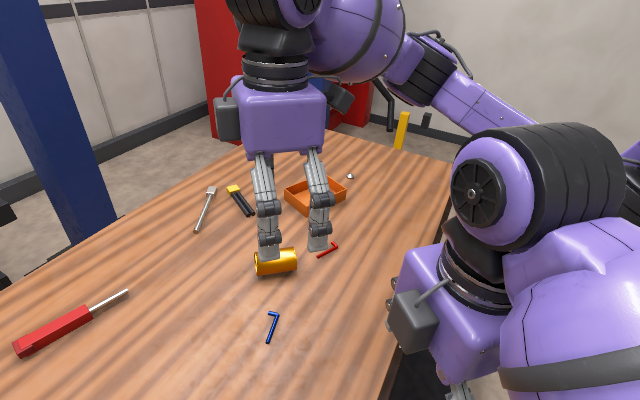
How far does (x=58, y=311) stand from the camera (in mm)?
743

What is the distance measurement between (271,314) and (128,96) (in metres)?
2.854

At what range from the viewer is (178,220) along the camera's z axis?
1010mm

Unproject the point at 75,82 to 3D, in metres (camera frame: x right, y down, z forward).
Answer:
(-1.787, -0.859, 2.490)

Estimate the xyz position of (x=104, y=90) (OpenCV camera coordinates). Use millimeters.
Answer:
(-1707, -867, 2697)

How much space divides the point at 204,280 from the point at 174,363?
0.209m

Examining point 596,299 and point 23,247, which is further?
point 23,247

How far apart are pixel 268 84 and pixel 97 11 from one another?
2.941 meters

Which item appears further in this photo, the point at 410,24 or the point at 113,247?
the point at 410,24

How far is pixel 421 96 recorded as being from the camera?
1.760 ft

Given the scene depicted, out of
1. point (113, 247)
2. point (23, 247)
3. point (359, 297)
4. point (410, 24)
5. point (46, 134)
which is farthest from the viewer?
point (410, 24)

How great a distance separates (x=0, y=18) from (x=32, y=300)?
1.016 metres

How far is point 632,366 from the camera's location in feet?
0.385

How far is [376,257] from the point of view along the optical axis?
0.940 meters

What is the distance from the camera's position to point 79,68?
248.4 centimetres

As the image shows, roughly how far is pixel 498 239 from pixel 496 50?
3411 millimetres

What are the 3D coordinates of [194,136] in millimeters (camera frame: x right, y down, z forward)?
(-1213, -614, 3292)

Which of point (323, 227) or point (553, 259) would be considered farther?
point (323, 227)

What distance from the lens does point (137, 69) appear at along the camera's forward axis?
9.484 feet

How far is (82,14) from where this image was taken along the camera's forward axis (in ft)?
7.816

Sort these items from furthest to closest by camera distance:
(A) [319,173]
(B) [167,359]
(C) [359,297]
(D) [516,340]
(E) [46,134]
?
(E) [46,134] > (C) [359,297] > (B) [167,359] > (A) [319,173] > (D) [516,340]

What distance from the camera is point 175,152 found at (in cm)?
302.0

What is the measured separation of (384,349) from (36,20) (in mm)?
1597
